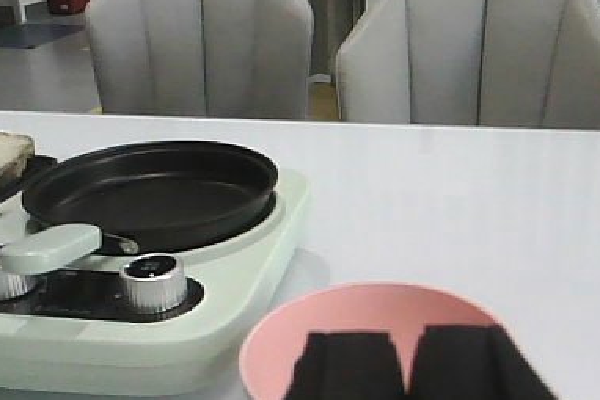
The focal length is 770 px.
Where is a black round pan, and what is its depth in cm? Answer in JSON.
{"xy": [164, 195], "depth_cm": 56.0}
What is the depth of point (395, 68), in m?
1.328
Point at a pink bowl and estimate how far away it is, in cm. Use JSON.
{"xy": [395, 308], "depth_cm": 42.4}
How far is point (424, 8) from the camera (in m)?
1.345
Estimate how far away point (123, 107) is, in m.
1.720
